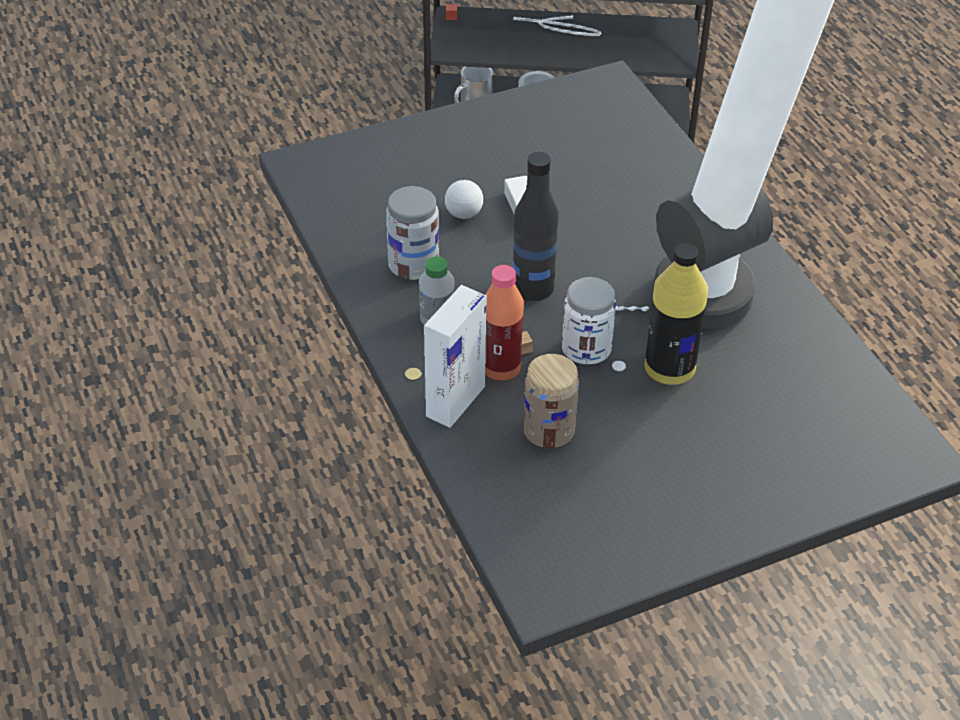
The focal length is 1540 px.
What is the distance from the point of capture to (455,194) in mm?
2257

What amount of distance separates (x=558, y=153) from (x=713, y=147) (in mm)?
491

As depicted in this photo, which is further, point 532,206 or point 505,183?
point 505,183

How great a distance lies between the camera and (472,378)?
2008mm

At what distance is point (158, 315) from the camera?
3379 millimetres

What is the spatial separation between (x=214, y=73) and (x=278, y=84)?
0.577 feet

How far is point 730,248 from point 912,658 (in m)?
1.103

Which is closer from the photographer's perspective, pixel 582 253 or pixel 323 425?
pixel 582 253

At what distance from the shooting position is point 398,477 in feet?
10.064

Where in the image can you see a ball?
[463,199]

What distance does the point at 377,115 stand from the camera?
12.737ft

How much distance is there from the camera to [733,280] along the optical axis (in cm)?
213.4

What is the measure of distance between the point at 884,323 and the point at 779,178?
52.2cm

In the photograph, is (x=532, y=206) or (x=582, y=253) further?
(x=582, y=253)

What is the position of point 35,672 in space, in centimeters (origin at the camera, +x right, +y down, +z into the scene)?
(-79.2, 55.7, 274.9)

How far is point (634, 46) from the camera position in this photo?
3730 millimetres

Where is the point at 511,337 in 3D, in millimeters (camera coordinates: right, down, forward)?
(41, -29, 2013)

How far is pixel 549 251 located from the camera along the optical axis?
2115 millimetres

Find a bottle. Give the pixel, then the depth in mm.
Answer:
[676, 319], 1978 mm
